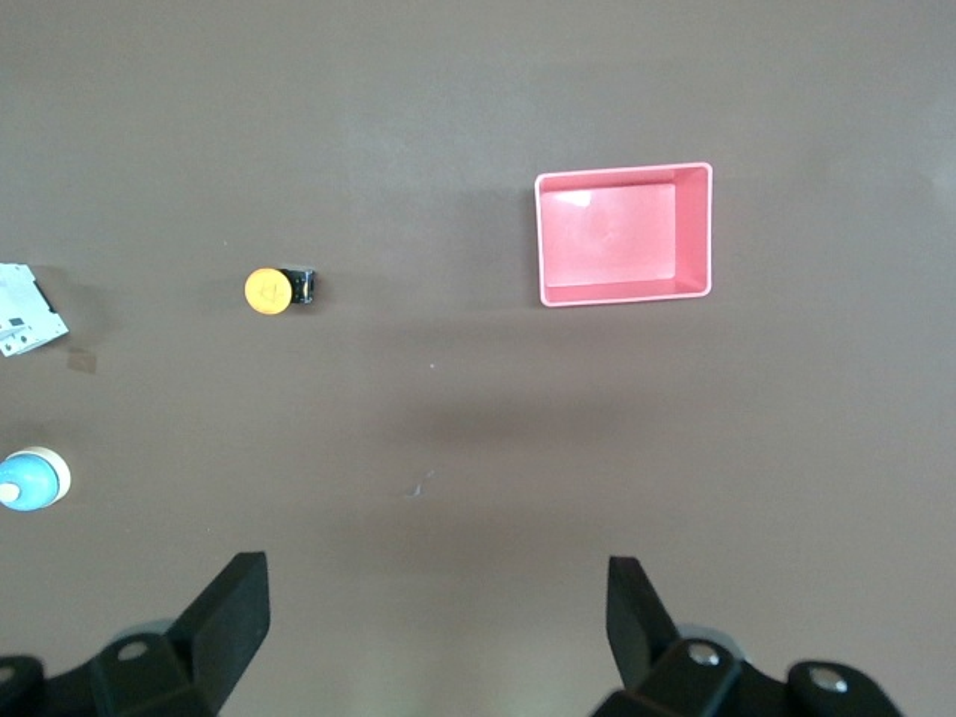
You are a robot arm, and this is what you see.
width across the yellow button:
39 mm
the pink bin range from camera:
543 mm
